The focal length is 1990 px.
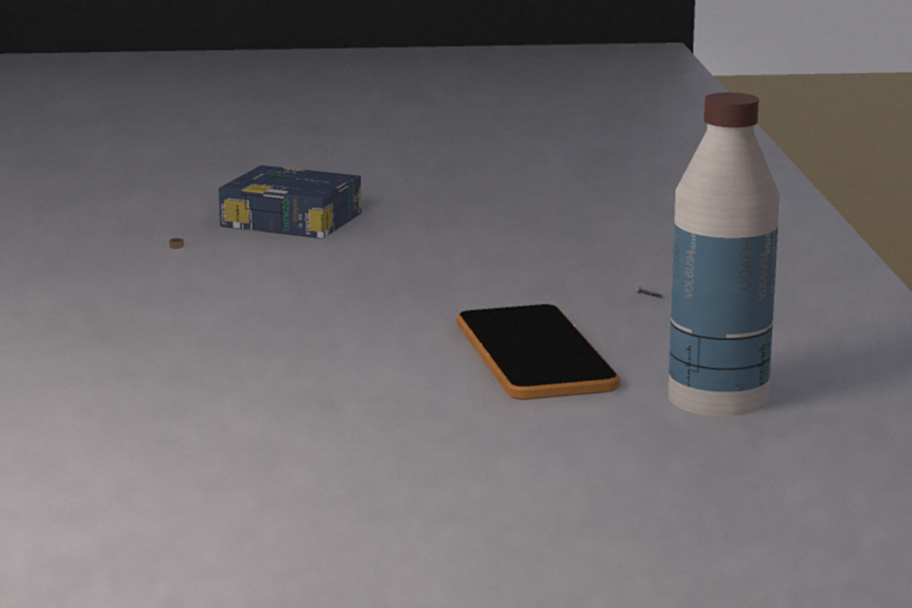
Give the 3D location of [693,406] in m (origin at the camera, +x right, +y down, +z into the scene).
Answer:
(0.137, 0.059, 1.144)

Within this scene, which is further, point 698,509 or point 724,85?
point 724,85

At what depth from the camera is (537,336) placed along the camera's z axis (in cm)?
124.2

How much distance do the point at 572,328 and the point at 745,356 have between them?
0.513 feet

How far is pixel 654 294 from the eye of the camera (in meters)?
1.34

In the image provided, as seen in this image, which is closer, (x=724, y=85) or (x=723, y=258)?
(x=723, y=258)

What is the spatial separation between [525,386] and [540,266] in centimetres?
25.2

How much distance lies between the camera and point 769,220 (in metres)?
1.11

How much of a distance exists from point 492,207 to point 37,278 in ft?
1.19

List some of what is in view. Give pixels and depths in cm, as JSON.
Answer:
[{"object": "phone", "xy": [537, 351], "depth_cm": 121.7}, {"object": "box", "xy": [290, 201], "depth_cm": 146.5}]

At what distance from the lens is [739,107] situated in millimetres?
1096

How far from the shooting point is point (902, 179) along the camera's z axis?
16.016 ft

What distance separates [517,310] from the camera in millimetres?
1290

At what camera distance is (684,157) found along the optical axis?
1.69 metres

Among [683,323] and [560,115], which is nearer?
[683,323]

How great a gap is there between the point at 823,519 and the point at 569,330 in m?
0.28

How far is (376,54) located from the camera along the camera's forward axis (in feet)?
6.82

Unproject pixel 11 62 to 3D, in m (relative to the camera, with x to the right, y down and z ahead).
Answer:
(-0.455, -0.248, 2.043)
